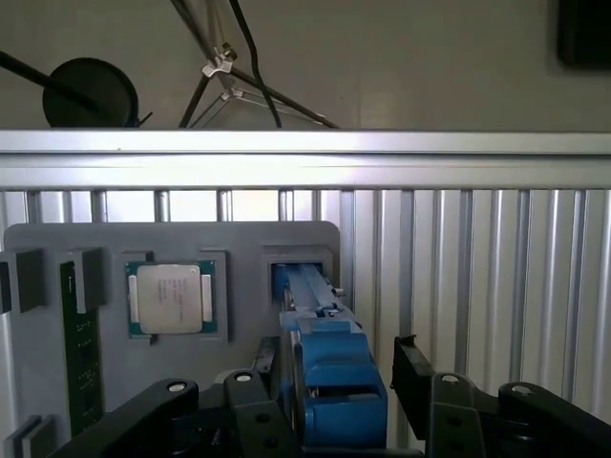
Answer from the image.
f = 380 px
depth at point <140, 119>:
39.3 inches.
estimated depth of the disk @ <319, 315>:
5.6 inches.
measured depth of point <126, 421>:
3.5 inches.
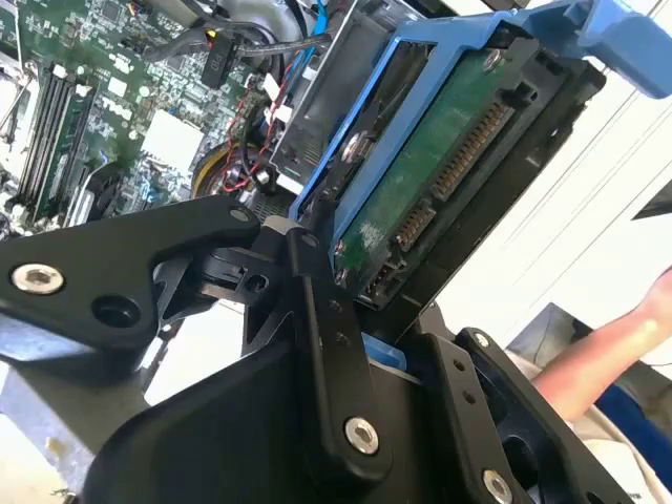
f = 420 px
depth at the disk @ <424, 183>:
4.1 inches.
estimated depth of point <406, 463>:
3.0 inches.
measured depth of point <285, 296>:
4.0 inches.
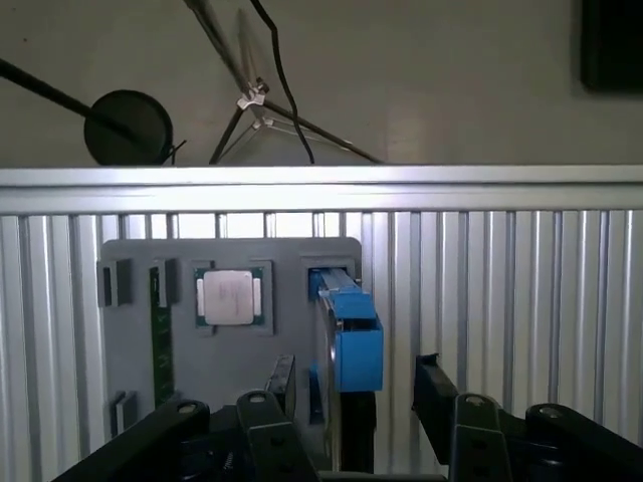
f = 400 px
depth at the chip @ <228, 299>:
11.9 inches.
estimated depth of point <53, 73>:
42.9 inches.
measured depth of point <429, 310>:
12.9 inches.
